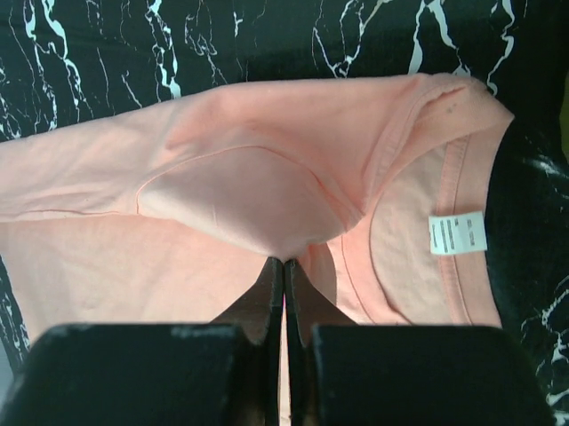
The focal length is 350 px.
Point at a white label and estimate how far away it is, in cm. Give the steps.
Pixel: (457, 234)
Opposite edges: (455, 215), (459, 252)
Span in pixels = sqrt((459 - 455)**2 + (252 - 215)**2) = 37 px
True span ~ 2.4 cm
Depth = focal length * true span / span in pixels = 350 * 2.4 / 37 = 22.7 cm
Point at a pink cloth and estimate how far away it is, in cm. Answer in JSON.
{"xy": [156, 235], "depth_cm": 35.8}
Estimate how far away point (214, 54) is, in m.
0.27
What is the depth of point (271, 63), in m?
0.25
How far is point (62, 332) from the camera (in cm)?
3.4
